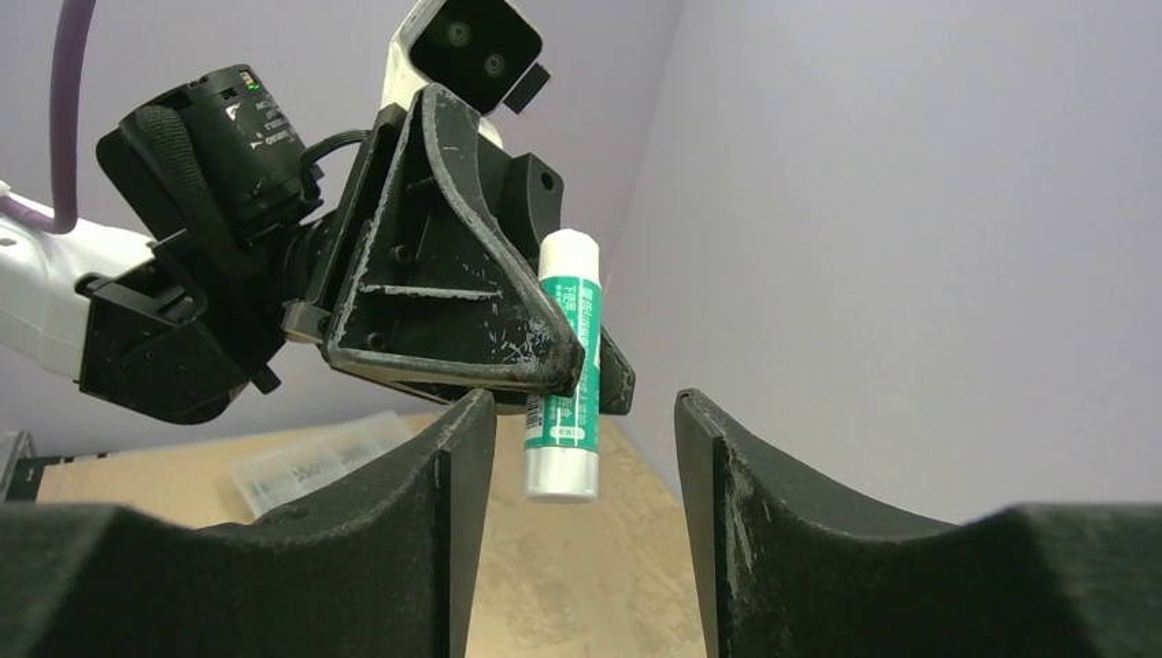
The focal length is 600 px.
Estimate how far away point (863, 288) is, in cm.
59.5
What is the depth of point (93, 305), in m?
0.253
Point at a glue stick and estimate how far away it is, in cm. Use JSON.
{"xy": [562, 418], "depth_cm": 15.0}
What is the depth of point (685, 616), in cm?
66.4
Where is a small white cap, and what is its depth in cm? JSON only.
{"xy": [558, 466], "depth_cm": 14.7}
